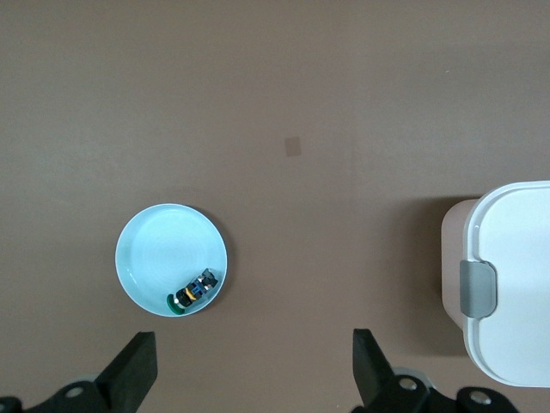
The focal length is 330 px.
Query: gripper has to go left to reach the blue plate at column 159, row 254? (Y/N)
Result: Y
Query: In the direction the gripper is pointing, how far off is the blue plate at column 159, row 254, in mm? No need to be exact.
Result: About 383 mm
